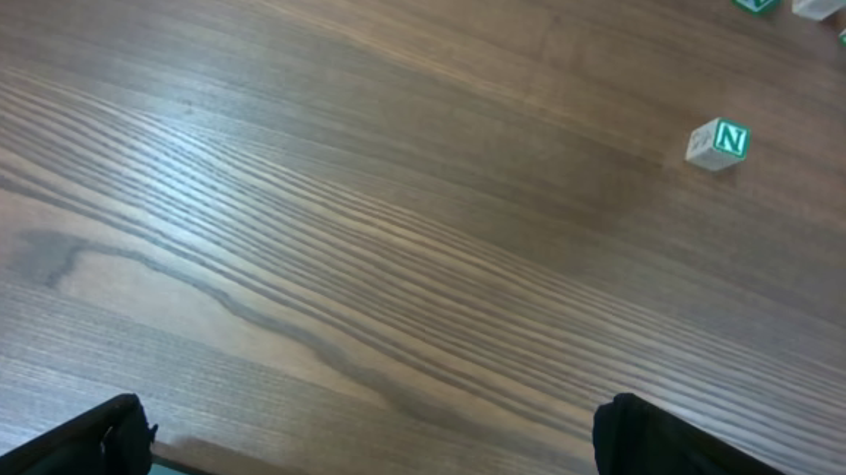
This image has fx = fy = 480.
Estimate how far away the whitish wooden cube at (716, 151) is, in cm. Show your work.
Real size ≈ 4.1 cm
Endpoints: (712, 169), (725, 119)
Size in pixels = √((725 − 712)² + (169 − 119)²) = 52 px
Depth = focal length × real size ÷ size in pixels = 480 × 4.1 ÷ 52 = 37.8 cm
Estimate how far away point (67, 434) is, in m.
0.074
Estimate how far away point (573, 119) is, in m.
0.410
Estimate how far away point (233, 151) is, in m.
0.381
